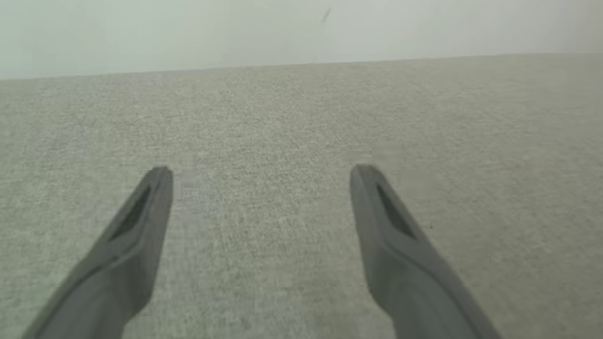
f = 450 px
Compared with the spot at pixel [481, 278], is the spot at pixel [276, 153] farther from the camera?
(1) Yes (2) No
1
Depth estimate for the spot at pixel [237, 218], please.
(1) 0.075 metres (2) 0.150 metres
2
which of the spot at pixel [544, 177] and the spot at pixel [25, 241] does the camera see from farther away
(1) the spot at pixel [544, 177] (2) the spot at pixel [25, 241]
1
Can you tell how far the spot at pixel [489, 252] is from the camera?
(1) 0.068 metres (2) 0.229 metres (3) 0.153 metres (4) 0.102 metres
3
